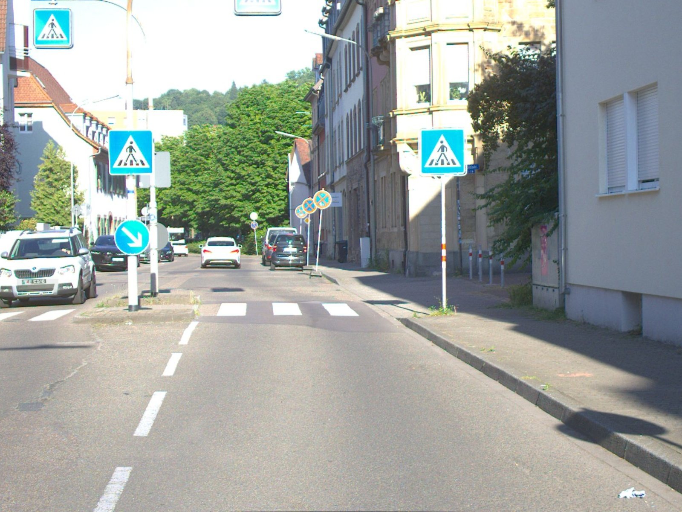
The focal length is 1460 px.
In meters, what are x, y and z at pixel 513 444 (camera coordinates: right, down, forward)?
(1.24, 1.35, 10.51)

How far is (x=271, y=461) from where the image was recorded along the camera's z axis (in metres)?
9.64

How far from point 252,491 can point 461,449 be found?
2.22 metres

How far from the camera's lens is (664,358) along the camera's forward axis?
1594cm

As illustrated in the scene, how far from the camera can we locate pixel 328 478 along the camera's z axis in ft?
29.1

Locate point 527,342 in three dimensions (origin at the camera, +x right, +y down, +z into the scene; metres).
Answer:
(2.37, 1.09, 18.53)

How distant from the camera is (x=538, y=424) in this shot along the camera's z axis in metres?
11.6

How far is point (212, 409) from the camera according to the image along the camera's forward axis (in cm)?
1266

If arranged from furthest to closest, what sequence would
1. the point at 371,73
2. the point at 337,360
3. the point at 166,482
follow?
the point at 371,73 > the point at 337,360 > the point at 166,482

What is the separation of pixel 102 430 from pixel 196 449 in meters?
1.24

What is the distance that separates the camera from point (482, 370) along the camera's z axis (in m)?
16.4

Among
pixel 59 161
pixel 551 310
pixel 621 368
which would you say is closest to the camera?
pixel 621 368

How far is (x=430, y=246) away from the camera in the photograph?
43521mm

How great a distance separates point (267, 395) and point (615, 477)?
4.97 metres

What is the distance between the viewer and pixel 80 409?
41.3 ft

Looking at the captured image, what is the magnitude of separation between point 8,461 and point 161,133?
15.7 meters

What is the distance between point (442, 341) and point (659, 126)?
4.24 metres

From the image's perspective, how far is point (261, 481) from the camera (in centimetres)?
885

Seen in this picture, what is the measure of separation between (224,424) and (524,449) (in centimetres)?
254

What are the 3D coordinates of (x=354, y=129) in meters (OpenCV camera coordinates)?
(0.65, -6.29, 72.97)

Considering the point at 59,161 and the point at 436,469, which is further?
the point at 59,161

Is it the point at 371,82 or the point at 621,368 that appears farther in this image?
the point at 371,82

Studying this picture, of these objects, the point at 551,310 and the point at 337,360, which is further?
the point at 551,310
